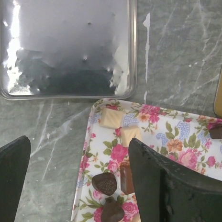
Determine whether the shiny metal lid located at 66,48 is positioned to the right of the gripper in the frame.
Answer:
No
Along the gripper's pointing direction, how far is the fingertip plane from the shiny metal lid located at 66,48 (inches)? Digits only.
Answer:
6.6
